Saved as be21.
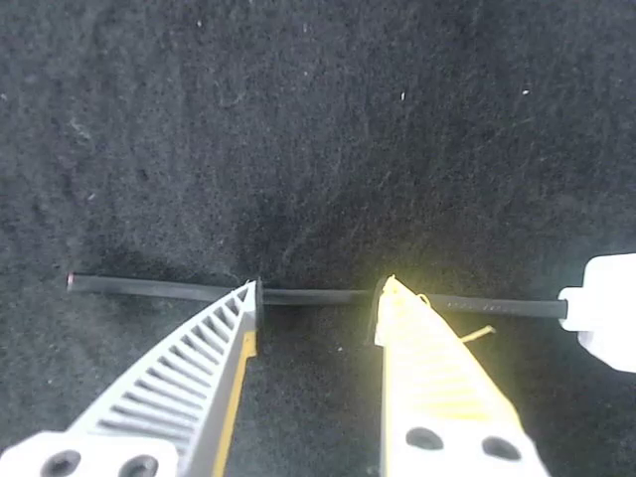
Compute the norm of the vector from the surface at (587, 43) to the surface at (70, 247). About 0.146m.
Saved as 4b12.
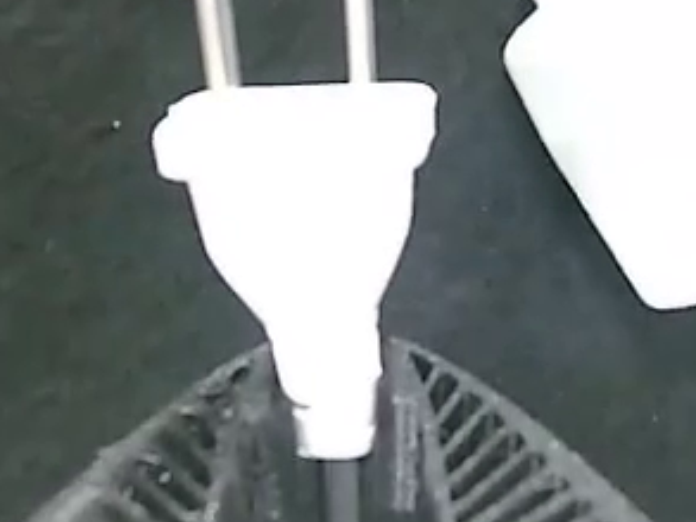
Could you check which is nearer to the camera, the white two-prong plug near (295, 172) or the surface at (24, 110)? The white two-prong plug near (295, 172).
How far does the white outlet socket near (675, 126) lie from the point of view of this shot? About 0.153m.
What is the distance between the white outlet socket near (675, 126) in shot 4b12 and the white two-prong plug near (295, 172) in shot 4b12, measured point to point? About 0.072m.
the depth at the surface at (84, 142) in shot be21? About 0.115m.
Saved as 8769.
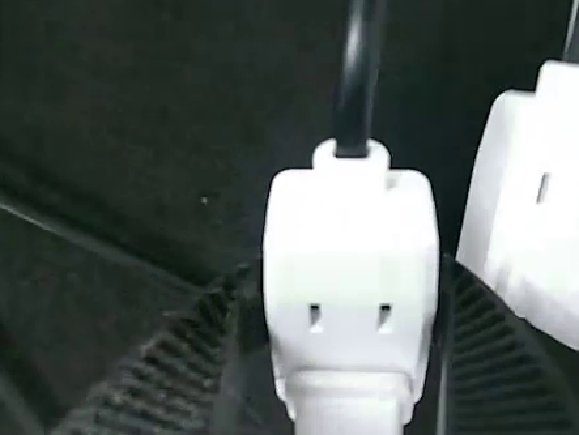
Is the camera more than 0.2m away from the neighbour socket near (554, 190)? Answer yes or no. No.
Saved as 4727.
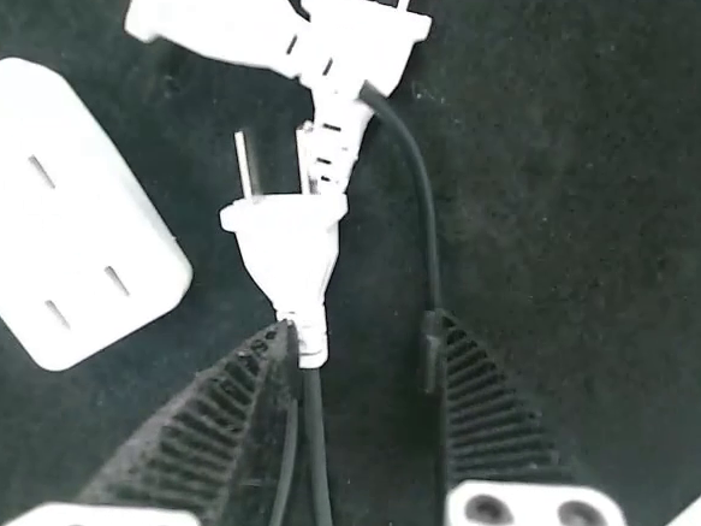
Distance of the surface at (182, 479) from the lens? About 0.085m.
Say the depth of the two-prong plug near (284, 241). About 0.109m.
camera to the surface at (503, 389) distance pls About 0.102m.
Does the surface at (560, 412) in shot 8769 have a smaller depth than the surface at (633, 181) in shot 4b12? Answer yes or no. Yes.
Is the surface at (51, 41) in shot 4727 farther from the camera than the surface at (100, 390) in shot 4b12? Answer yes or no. No.
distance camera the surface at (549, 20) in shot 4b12 About 0.157m.
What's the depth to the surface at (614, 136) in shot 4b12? About 0.153m.
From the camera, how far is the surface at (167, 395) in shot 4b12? About 0.158m.
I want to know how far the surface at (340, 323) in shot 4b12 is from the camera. About 0.114m.
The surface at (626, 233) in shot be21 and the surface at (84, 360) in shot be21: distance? About 0.152m.
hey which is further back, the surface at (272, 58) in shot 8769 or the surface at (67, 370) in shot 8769 The surface at (67, 370) in shot 8769.
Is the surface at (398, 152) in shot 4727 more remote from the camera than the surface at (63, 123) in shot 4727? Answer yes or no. Yes.
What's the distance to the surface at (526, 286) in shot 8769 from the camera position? About 0.130m.
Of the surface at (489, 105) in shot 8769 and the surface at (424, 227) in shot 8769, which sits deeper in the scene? The surface at (489, 105) in shot 8769.
